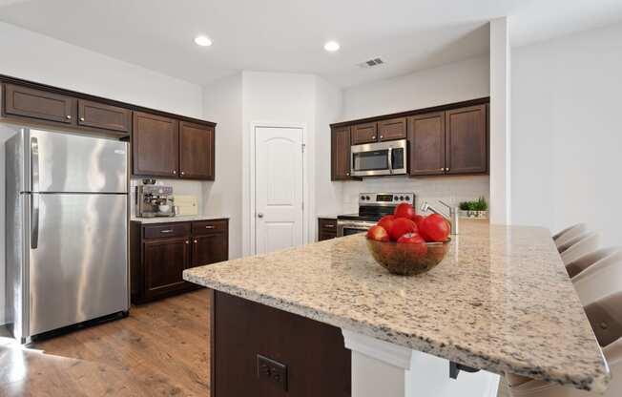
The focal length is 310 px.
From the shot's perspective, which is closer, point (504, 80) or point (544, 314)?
point (544, 314)

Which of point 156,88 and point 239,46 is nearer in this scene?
point 239,46

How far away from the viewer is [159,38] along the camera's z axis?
10.7 ft

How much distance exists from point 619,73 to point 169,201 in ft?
16.3

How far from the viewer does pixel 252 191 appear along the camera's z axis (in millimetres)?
4047

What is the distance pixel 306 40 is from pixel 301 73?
0.85m

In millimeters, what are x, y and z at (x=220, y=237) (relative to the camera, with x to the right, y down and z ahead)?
(-1175, 504, 4105)

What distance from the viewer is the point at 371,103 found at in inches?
177

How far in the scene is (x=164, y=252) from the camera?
3504mm

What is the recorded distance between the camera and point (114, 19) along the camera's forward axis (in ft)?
9.52

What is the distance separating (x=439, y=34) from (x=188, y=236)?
3.50 meters

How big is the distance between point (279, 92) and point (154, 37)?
1.51 metres

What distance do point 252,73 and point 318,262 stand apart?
11.9ft

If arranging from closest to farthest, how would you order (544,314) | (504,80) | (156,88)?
(544,314), (504,80), (156,88)

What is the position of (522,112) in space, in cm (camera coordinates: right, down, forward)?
(225, -92, 336)

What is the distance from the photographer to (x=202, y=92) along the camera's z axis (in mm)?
4602

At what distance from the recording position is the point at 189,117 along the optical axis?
4.07 m

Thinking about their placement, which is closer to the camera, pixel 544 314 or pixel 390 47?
pixel 544 314

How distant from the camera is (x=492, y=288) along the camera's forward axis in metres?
0.72

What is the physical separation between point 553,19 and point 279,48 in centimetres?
262

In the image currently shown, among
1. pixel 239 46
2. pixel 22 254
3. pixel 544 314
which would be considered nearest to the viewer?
pixel 544 314

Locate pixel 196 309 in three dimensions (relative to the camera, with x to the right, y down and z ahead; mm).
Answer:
(-1175, 1136, 3219)

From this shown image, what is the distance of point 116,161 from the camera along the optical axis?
2.91 metres
